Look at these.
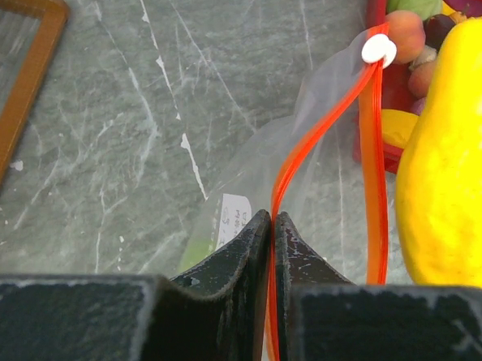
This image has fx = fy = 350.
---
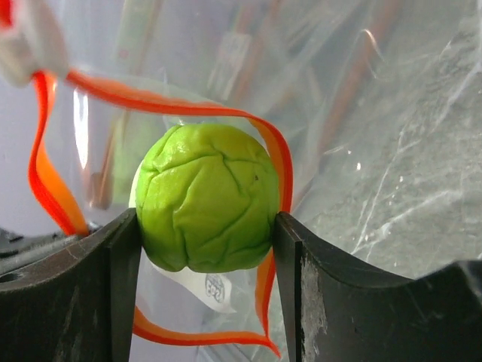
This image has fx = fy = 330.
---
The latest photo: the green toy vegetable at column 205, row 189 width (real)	5.9cm
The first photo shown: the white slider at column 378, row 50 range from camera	17.1cm
